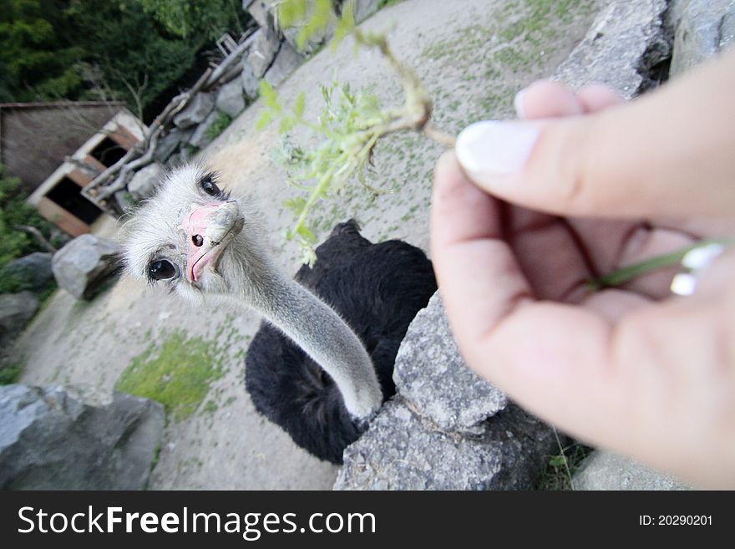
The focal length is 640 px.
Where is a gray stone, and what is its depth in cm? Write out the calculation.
Pixel: (446, 453)
Edges: (344, 456), (553, 449)
Size in pixels = √((553 - 344)² + (456 - 449)²) = 209 px
True size ≈ 40.3 cm
Depth = focal length × true size / size in pixels = 640 × 40.3 / 209 = 123.4 cm
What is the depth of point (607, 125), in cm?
63.2
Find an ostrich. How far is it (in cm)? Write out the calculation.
Pixel: (301, 312)
Edges: (151, 200), (394, 388)
Size in pixels = √((394 - 151)² + (388 - 200)²) = 307 px
True size ≈ 64.6 cm
Depth = focal length × true size / size in pixels = 640 × 64.6 / 307 = 134.7 cm
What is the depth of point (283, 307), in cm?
125.5
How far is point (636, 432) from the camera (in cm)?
61.8
